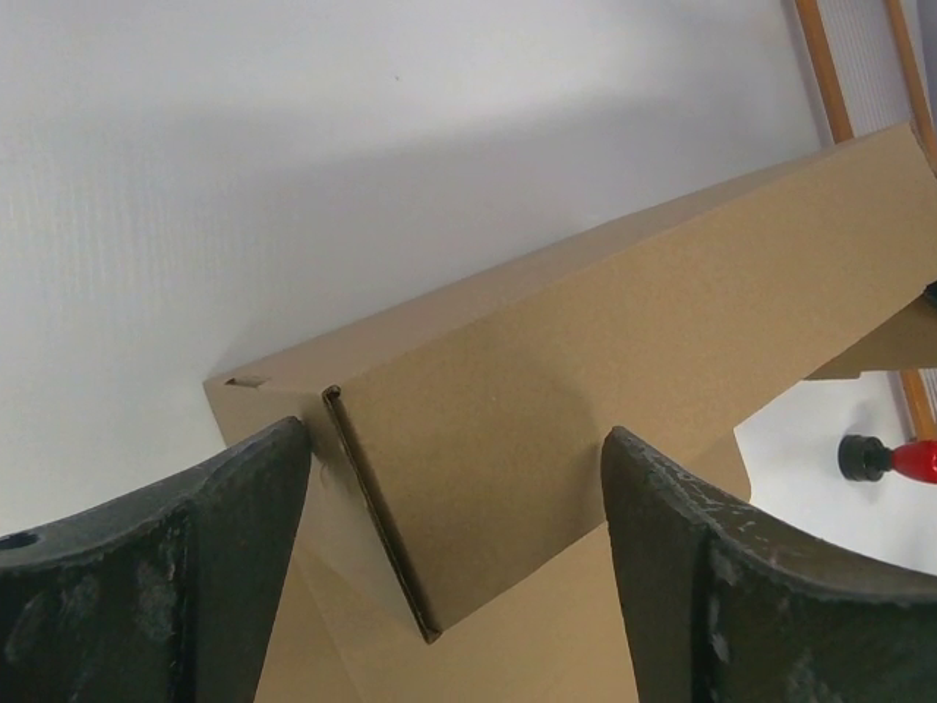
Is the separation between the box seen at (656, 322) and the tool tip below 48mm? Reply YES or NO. NO.
